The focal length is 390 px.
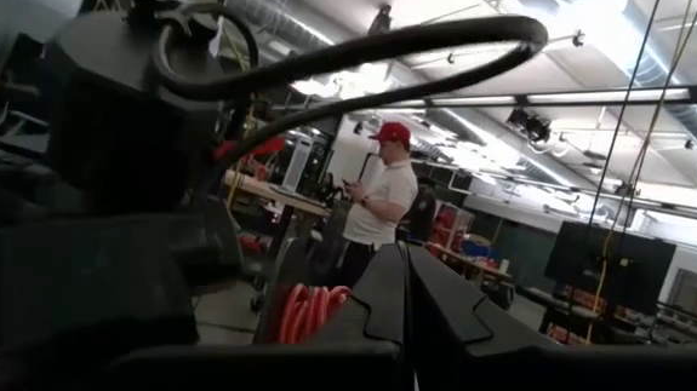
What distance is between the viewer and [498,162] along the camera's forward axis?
5.249 meters

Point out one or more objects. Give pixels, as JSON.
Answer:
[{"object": "table", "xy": [278, 195]}]

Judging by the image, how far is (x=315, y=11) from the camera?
176.93 inches

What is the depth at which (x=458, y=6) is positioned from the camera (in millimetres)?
3493

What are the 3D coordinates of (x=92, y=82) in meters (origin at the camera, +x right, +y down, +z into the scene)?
(-0.091, -0.040, 0.142)

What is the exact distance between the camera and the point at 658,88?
2.178m

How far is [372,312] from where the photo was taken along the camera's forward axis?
0.217 ft

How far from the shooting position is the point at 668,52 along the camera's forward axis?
254.9cm

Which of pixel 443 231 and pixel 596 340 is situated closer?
pixel 596 340

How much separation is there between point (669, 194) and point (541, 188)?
54.17 inches

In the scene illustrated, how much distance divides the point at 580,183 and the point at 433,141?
1969 millimetres

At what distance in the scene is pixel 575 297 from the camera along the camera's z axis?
2.290 metres

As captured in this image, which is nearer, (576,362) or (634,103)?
(576,362)

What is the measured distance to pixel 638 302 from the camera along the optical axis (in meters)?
1.987

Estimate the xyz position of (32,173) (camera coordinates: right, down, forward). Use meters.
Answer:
(-0.667, -0.046, 0.852)

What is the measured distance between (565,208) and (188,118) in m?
5.542

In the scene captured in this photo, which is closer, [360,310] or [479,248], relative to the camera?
[360,310]

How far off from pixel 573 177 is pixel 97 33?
18.291 ft
